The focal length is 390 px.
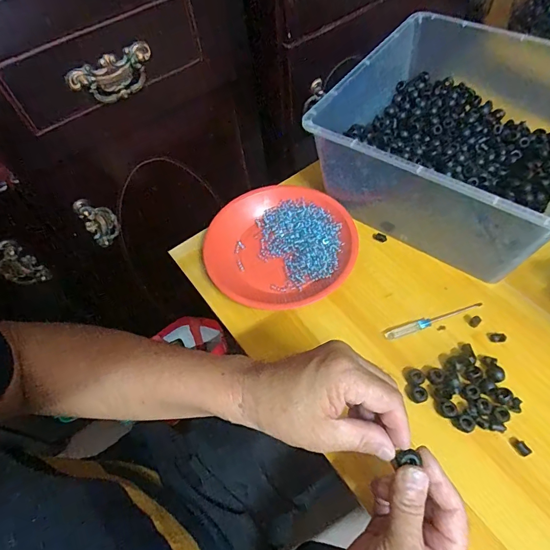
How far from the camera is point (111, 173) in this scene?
515 mm

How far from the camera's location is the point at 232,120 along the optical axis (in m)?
0.561

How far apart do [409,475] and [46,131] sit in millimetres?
483

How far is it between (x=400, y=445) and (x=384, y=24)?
1.909ft

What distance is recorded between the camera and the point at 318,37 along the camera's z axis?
0.526 m

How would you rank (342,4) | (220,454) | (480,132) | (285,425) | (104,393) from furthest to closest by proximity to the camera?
(480,132), (342,4), (220,454), (104,393), (285,425)

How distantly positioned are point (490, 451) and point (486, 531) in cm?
6.9

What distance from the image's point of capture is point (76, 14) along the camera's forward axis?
37.7 centimetres

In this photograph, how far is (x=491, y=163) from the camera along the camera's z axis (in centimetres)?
56.6

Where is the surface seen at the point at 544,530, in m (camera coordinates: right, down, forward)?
(0.244, 0.231, 0.355)

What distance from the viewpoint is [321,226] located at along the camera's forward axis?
0.536 metres

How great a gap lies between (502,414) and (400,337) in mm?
124

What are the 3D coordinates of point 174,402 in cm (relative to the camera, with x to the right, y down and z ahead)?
(-8.2, 10.4, 32.0)

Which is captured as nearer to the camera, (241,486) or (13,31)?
(13,31)

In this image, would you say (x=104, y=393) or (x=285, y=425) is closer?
(x=285, y=425)

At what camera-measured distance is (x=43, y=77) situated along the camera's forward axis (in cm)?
40.6

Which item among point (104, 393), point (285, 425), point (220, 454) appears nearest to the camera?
point (285, 425)

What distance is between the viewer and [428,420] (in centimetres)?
40.7

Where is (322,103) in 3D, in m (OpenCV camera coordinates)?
(0.058, -0.209, 0.480)

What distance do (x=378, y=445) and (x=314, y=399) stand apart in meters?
0.066

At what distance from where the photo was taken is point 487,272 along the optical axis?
0.475m

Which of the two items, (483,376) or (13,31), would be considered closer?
(13,31)

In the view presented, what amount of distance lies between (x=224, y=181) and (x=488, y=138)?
41.1 centimetres
